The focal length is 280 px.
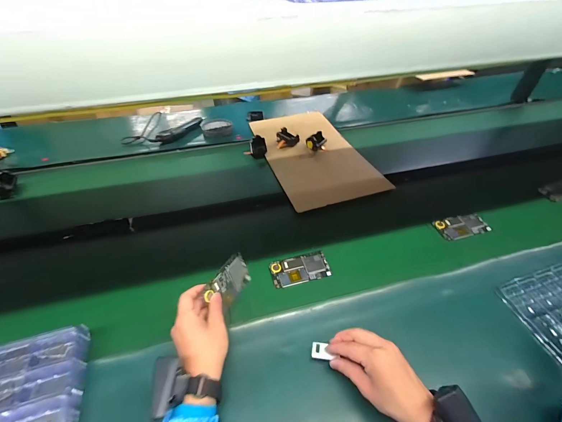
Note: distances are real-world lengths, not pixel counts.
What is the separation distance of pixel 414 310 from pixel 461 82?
113.6 centimetres

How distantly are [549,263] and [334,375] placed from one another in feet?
1.712

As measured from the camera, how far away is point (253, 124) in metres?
1.000

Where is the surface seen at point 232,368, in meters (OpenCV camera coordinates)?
(-0.080, 0.256, 0.449)

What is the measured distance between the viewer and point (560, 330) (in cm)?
48.9

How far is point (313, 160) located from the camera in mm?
918

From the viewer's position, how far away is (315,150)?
2.988 feet

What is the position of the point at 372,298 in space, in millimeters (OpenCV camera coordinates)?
(176, 169, 531)

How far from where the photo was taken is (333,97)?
53.05 inches

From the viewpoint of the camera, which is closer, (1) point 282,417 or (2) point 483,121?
(1) point 282,417

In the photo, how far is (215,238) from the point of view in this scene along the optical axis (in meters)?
0.674

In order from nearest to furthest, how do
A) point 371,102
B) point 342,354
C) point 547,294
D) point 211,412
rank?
point 211,412 < point 342,354 < point 547,294 < point 371,102

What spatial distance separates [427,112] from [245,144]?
917 millimetres

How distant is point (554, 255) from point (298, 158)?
676 mm

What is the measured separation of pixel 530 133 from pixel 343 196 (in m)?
0.892

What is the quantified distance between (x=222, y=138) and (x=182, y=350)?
2.528ft

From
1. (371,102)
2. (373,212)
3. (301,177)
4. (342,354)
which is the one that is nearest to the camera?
(342,354)

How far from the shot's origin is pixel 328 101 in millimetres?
1326

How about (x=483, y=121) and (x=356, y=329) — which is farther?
(x=483, y=121)

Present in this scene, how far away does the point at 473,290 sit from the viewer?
52.2 centimetres

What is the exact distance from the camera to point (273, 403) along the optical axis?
1.390ft

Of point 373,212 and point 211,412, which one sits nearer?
point 211,412

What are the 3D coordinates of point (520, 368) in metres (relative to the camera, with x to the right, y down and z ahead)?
(0.397, 0.261, 0.457)
